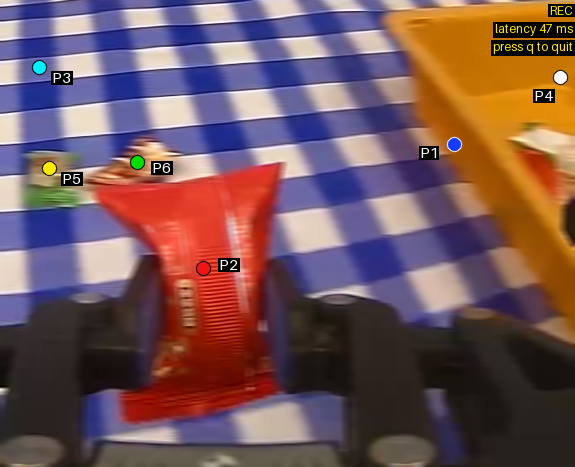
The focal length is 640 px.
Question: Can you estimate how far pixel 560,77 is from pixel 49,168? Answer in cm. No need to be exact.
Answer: 41

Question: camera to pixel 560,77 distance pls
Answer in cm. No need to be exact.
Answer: 49

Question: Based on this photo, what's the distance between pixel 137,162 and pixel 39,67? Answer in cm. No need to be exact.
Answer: 13

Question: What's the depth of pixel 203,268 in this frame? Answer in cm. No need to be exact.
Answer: 15

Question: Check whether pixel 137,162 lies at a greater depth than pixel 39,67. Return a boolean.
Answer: False

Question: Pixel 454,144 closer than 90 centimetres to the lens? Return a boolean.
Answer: True

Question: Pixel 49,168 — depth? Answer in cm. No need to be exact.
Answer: 34

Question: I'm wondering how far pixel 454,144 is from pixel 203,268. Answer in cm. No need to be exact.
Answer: 28

